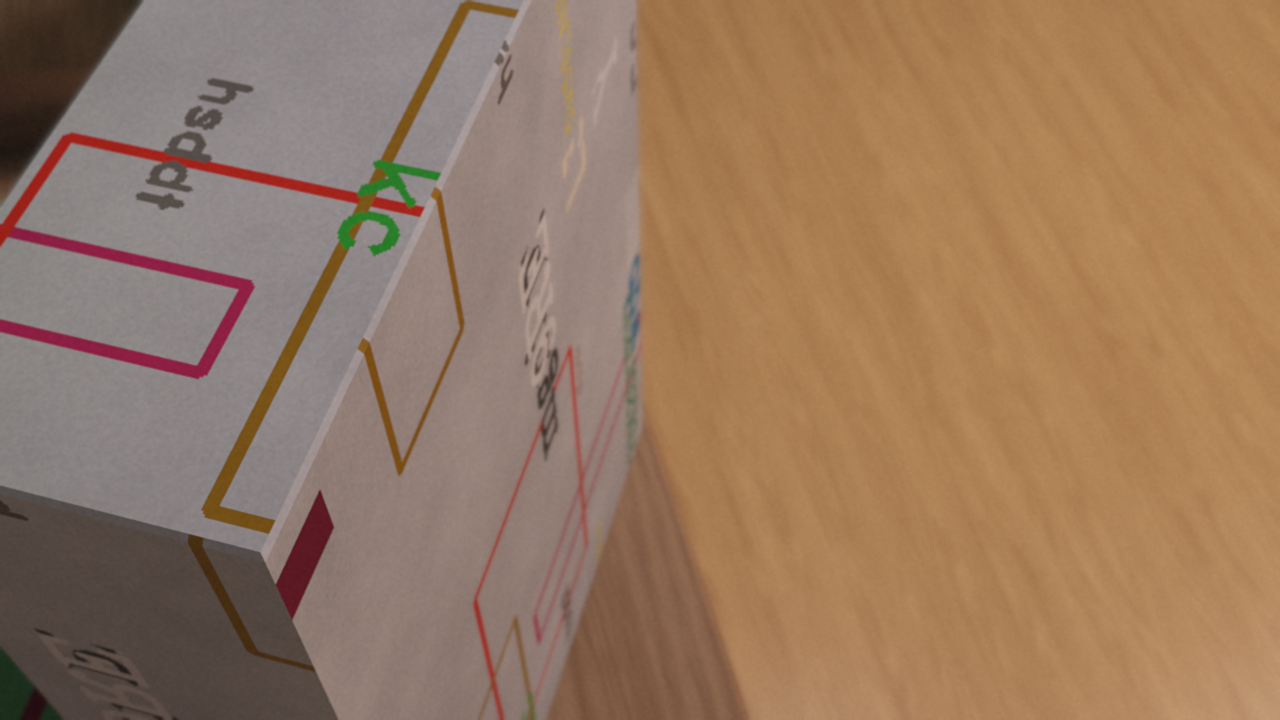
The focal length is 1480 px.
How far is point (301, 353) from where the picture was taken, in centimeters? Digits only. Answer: 19.2
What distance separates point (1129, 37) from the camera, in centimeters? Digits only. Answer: 139.9
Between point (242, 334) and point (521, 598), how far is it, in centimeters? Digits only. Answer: 14.2
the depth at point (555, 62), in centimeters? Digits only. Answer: 25.3
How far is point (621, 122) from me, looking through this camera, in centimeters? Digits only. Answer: 31.5
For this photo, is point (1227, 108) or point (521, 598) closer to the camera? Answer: point (521, 598)
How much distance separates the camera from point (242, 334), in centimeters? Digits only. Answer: 19.4
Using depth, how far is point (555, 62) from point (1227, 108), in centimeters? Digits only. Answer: 123.3
